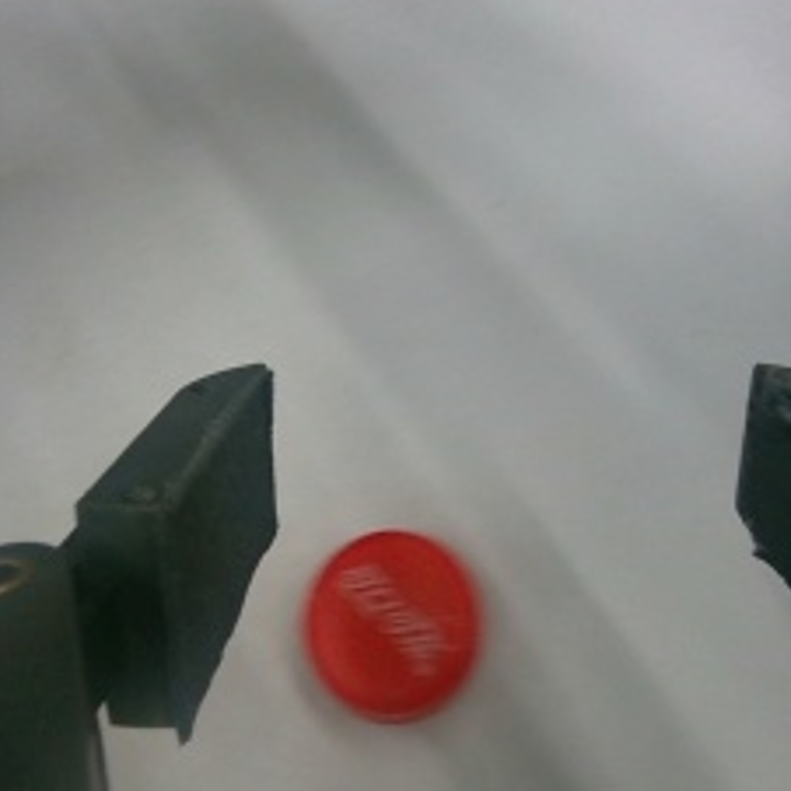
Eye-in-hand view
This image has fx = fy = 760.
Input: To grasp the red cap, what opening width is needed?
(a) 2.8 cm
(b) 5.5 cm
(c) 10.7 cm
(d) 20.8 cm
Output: a
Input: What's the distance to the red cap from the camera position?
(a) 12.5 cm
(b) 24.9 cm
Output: a
